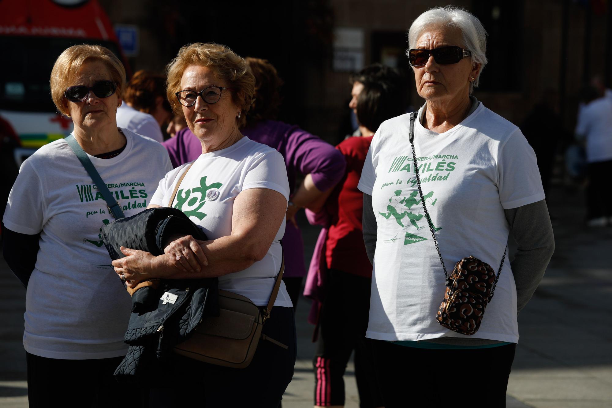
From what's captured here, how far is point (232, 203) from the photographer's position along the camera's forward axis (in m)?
5.11

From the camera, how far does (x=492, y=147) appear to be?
200 inches

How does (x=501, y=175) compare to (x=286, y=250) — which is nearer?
(x=501, y=175)

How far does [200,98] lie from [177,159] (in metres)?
2.15

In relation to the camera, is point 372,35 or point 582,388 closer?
point 582,388

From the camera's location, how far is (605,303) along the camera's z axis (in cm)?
1466

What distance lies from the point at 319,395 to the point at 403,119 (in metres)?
2.19

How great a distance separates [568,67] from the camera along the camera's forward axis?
3591cm

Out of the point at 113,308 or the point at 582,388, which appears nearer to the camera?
the point at 113,308

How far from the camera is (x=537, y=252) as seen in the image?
17.1 ft

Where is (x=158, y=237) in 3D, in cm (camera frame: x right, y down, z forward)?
(-46, 11, 483)

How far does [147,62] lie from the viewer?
1258 inches

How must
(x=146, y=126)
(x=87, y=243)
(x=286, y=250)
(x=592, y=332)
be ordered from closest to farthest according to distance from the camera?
(x=87, y=243) → (x=286, y=250) → (x=146, y=126) → (x=592, y=332)

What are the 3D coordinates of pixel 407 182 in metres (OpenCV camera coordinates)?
(0.35, -0.07, 5.23)

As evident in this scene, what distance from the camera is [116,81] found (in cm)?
609

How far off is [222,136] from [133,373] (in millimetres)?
1038

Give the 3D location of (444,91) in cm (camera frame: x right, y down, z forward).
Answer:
(48, -39, 527)

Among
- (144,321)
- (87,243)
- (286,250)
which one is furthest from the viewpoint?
(286,250)

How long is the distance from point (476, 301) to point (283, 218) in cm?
75

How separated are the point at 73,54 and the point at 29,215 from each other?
663mm

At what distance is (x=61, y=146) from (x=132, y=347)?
129cm

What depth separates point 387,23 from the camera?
3453 centimetres

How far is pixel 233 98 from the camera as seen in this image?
18.0 feet
